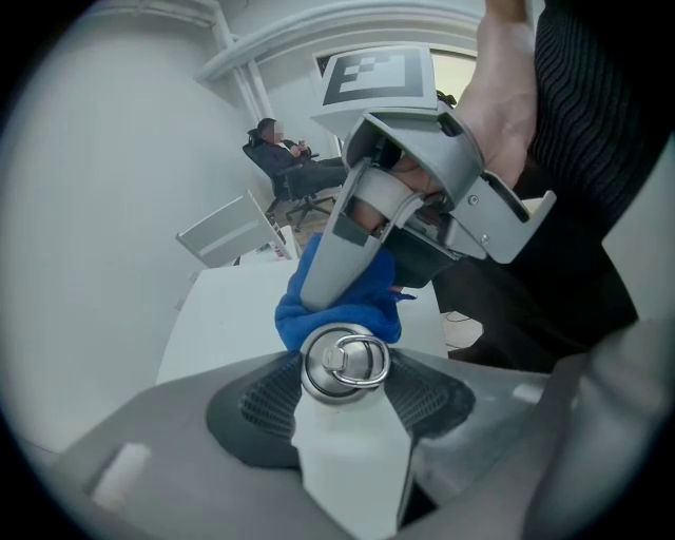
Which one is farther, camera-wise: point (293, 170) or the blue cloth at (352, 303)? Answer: Point (293, 170).
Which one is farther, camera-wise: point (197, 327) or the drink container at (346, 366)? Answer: Point (197, 327).
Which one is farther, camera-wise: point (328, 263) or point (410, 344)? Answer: Point (410, 344).
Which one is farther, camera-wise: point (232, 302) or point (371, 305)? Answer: Point (232, 302).
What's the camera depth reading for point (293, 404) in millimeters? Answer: ~62mm.
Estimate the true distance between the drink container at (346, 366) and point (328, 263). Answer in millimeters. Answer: ~64mm.
